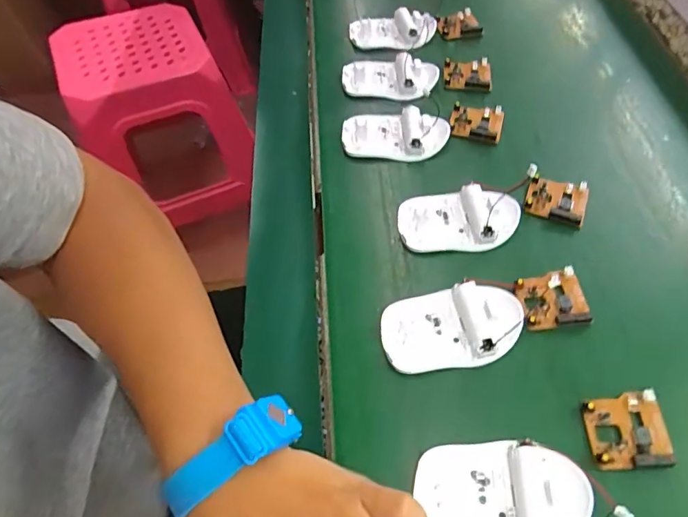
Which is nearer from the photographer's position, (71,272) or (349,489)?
(349,489)

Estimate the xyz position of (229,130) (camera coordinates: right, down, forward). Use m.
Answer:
(-0.248, -0.293, 1.117)

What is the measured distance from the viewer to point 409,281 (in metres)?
0.356

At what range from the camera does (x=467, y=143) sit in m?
0.439

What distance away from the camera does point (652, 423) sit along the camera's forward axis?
277 millimetres

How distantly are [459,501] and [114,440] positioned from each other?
11.85 inches

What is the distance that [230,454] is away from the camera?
0.250 metres

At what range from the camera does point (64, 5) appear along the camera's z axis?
5.425 feet

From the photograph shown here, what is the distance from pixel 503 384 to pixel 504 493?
6.7 cm

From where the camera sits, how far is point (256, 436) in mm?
249

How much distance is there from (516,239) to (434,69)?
0.712ft

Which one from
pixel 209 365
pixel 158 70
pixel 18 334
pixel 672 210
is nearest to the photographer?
pixel 209 365

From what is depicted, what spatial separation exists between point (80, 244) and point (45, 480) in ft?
0.640

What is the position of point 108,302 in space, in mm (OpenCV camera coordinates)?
(-130, 24, 293)

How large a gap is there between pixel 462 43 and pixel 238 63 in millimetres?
1129

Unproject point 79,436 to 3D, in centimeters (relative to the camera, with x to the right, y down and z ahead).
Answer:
(-20.1, 13.8, 40.9)

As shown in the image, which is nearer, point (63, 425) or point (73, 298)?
point (73, 298)

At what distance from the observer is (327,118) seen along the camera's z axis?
1.506 feet

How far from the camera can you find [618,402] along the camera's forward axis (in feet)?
0.947

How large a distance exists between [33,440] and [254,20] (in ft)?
4.258

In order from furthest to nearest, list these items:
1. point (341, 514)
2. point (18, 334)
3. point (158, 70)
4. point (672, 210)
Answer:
point (158, 70), point (672, 210), point (18, 334), point (341, 514)

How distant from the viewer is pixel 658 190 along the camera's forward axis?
1.258ft

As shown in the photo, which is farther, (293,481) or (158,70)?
(158,70)
